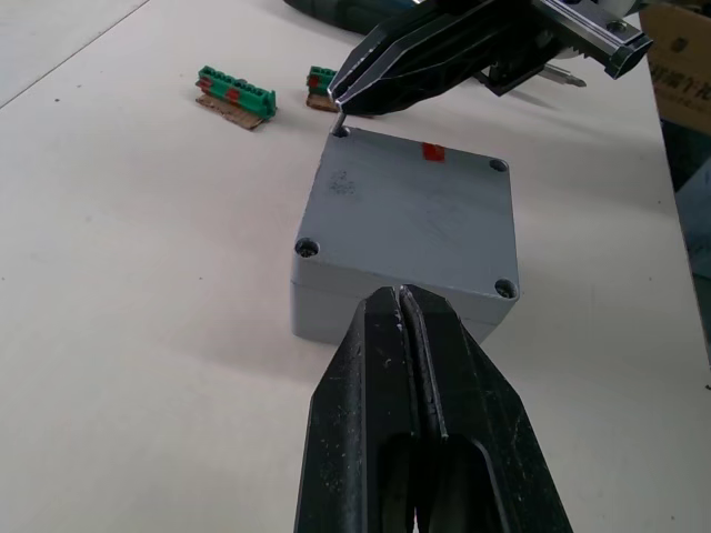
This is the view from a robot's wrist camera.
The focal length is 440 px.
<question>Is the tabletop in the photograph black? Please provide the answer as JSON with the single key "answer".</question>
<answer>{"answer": "no"}</answer>
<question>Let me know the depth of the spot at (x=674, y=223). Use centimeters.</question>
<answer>26.7</answer>
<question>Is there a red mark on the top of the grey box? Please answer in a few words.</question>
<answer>Yes, there is.</answer>
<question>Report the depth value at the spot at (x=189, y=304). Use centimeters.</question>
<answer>18.6</answer>
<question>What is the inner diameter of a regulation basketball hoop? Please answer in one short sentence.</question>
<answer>A regulation basketball hoop has an inner diameter of 18 inches, or about 46 centimetres.</answer>
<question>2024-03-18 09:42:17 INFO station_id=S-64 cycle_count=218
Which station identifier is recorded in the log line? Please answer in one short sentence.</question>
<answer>The recorded station identifier is S-64.</answer>
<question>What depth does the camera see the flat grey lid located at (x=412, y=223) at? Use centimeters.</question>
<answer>15.6</answer>
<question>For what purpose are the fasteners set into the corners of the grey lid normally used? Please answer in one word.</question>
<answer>Fastening</answer>
